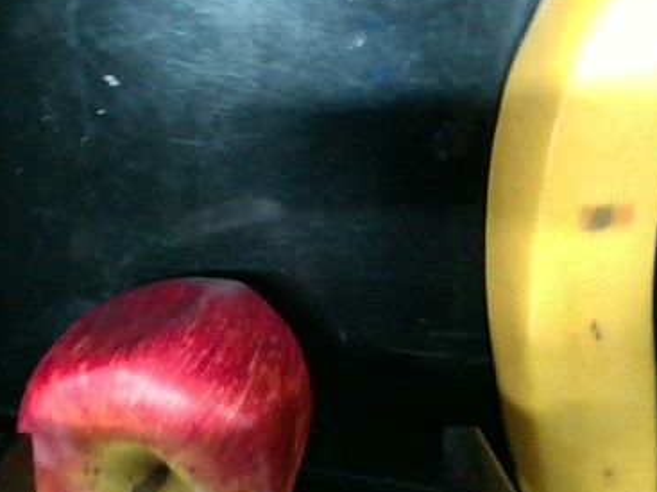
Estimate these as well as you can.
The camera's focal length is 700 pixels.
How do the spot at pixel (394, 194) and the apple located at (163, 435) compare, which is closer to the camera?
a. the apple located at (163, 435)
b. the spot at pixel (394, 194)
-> a.
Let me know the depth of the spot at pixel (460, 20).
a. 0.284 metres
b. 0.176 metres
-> b.
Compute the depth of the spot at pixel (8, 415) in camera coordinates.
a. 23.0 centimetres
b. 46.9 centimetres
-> a.
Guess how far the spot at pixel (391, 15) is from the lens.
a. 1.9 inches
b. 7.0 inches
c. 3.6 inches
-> b.
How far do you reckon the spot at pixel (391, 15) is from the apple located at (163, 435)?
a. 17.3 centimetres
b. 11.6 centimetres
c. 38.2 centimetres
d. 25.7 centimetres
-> b.
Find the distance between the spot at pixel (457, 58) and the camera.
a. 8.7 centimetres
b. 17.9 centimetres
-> b.
